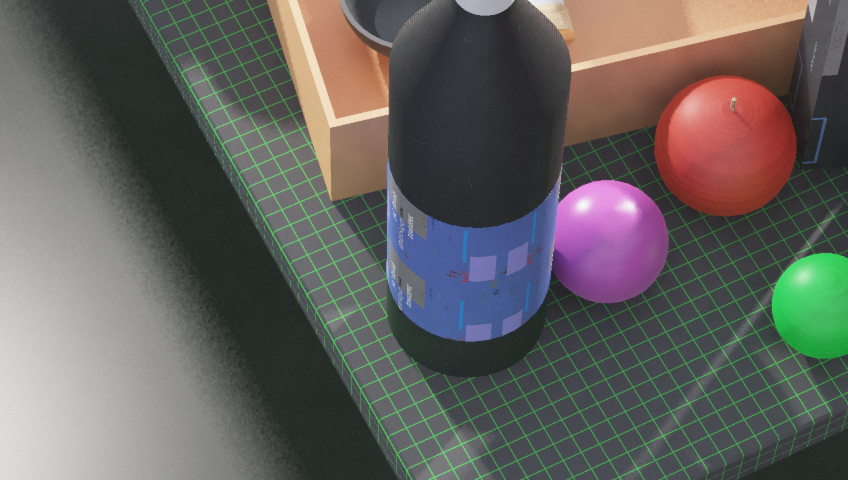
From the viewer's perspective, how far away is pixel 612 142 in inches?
66.01

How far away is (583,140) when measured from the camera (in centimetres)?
167.5

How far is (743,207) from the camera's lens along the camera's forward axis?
1.617m

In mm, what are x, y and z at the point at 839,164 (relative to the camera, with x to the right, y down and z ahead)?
(235, -43, 1667)

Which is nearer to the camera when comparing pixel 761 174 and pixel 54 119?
pixel 761 174

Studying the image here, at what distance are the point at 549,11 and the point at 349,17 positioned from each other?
0.113m

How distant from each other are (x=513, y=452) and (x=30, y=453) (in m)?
0.986

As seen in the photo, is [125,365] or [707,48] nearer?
[707,48]

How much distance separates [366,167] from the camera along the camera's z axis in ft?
5.359

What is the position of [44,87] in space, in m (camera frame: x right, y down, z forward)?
(-0.344, -0.138, 2.673)

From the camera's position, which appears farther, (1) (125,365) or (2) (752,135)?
(1) (125,365)

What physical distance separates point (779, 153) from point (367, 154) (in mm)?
225

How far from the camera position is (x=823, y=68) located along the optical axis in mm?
1583

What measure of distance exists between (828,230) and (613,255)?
0.148 m

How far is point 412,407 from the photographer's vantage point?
158.6cm

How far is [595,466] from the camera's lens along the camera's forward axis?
1.570m

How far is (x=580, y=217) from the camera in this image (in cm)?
157.7

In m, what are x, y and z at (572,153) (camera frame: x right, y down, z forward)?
(0.084, -0.049, 1.672)

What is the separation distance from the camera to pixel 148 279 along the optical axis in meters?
2.571

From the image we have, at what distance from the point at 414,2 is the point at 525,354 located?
9.38 inches

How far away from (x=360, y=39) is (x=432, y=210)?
244 millimetres
